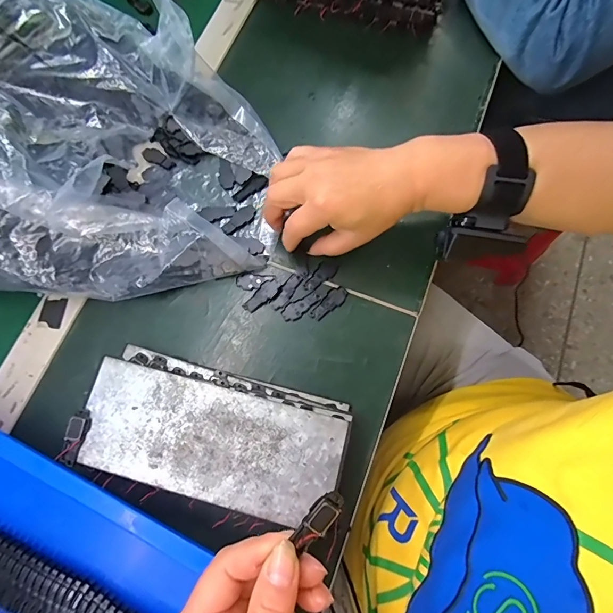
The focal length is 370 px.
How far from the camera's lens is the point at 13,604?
0.895 feet

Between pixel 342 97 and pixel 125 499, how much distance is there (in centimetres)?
43.1

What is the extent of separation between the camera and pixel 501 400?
430 millimetres

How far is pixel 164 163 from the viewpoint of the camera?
39.2 cm

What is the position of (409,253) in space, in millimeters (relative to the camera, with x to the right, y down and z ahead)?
(98, -50, 354)

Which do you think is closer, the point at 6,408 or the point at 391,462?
the point at 6,408

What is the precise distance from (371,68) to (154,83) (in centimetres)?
23.5

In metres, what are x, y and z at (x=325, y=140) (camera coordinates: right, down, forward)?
(0.020, -0.177, 0.401)

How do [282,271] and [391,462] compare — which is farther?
[391,462]

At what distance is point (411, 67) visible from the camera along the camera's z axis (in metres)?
0.424

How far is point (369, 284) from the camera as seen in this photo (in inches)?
13.84

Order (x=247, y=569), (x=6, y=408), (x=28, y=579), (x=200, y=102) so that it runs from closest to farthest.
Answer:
(x=247, y=569) → (x=28, y=579) → (x=6, y=408) → (x=200, y=102)

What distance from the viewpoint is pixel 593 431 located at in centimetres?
21.0

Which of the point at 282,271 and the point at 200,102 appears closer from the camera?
the point at 282,271

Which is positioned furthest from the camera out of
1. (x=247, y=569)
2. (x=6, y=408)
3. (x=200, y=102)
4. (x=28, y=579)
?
(x=200, y=102)

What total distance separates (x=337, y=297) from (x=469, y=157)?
15.3cm

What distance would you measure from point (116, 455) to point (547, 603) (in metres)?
0.280

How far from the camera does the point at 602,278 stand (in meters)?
1.102

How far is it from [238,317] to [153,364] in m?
0.082

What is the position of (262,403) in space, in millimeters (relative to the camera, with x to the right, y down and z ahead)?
(-34, 73, 285)

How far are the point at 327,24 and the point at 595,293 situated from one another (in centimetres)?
111.0

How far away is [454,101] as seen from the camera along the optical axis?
0.413 metres

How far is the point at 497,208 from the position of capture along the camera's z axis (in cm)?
28.3
